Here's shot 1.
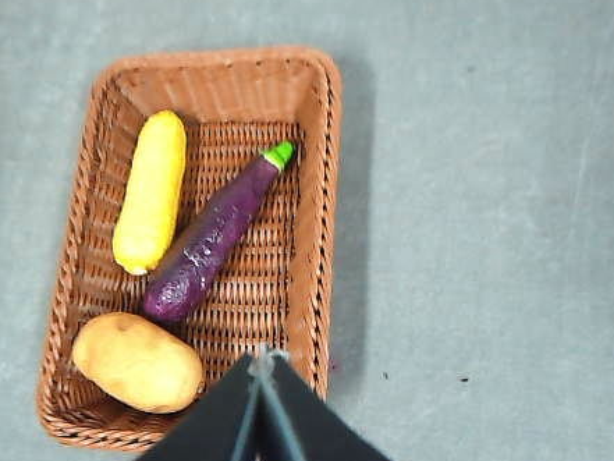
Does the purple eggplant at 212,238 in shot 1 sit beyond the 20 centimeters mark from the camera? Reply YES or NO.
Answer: YES
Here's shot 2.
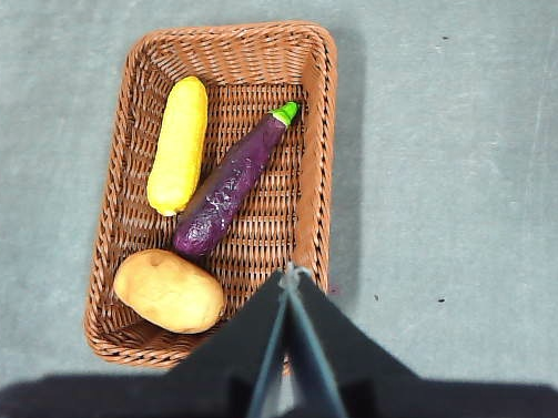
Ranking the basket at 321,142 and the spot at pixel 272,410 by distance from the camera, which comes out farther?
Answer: the basket at 321,142
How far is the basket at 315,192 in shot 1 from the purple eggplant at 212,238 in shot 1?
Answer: approximately 7.9 centimeters
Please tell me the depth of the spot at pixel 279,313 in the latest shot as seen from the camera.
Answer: approximately 10.3 centimeters
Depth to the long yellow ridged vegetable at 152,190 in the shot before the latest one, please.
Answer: approximately 45.3 centimeters
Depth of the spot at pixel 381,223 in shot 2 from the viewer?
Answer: approximately 44.2 centimeters
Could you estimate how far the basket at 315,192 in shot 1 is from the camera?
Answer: approximately 43.4 centimeters
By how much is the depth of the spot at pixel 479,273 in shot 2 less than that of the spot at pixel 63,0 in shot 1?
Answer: 17.8 centimeters
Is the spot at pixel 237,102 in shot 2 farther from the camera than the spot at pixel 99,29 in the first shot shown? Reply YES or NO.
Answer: NO
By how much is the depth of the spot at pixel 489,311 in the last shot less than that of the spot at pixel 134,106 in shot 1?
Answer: 9.1 centimeters
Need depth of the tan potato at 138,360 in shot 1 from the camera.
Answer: approximately 39.7 centimeters
